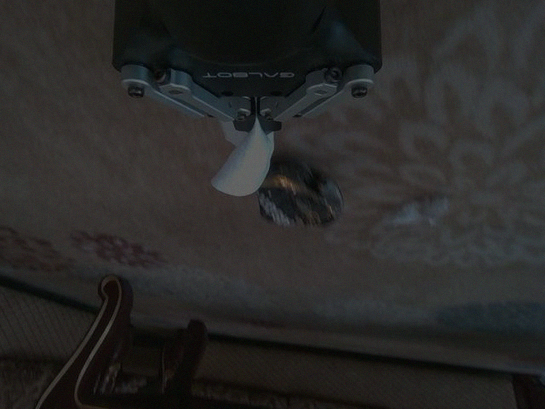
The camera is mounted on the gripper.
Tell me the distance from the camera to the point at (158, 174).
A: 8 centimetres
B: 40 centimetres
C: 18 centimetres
B
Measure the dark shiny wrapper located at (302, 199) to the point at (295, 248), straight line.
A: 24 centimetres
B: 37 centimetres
A
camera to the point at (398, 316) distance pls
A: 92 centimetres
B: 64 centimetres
A
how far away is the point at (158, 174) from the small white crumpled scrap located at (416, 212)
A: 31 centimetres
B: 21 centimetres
A
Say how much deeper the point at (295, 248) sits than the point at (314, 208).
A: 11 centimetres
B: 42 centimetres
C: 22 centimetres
C
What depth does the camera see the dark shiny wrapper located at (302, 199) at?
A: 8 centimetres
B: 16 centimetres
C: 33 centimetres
C
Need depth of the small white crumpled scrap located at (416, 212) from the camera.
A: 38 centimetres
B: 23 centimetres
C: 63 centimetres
A
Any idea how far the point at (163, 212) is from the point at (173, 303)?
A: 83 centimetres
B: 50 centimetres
A
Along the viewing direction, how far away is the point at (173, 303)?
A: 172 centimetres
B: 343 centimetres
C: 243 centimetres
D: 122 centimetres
D
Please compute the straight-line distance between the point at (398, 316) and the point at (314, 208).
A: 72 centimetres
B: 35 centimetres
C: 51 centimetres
A
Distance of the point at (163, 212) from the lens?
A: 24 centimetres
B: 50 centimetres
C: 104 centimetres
B
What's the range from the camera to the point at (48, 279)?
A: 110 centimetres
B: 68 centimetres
A
